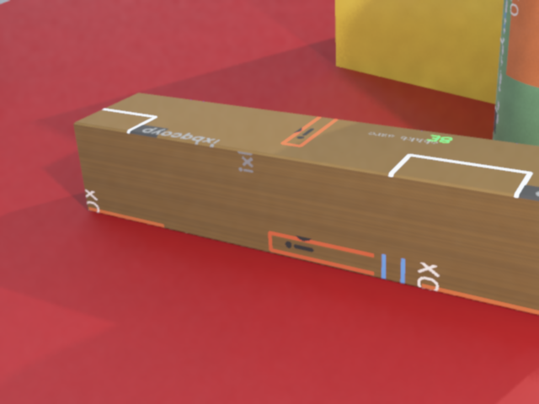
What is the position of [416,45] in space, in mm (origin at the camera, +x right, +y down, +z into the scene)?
(85, -91, 438)

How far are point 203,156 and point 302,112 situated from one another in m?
0.15

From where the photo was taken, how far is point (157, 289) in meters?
0.26

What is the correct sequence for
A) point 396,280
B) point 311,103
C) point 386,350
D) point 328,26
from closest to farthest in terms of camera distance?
point 386,350 → point 396,280 → point 311,103 → point 328,26

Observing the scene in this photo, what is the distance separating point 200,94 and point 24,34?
0.815 feet

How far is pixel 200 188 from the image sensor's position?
28.0 cm

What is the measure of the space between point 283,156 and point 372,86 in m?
0.21

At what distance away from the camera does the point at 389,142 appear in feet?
0.86

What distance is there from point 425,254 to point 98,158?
0.14m

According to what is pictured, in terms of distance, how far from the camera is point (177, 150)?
278 millimetres

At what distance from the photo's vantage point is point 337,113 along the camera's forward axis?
41.1 centimetres

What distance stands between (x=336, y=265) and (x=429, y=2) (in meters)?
0.22

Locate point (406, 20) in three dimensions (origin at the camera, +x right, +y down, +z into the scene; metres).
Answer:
(0.079, -0.105, 0.438)

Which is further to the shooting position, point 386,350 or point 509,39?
point 509,39

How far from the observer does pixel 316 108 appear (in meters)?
0.42

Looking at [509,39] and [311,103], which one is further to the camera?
[311,103]

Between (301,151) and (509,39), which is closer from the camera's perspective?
(301,151)

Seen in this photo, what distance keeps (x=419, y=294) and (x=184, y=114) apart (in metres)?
0.12

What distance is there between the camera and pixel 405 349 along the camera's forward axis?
0.725 ft

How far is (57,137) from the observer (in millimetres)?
400

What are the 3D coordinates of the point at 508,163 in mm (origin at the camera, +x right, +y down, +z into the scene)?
(75, -12, 240)

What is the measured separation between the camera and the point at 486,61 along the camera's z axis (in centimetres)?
40.6

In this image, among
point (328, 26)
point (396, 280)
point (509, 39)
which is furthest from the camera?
point (328, 26)
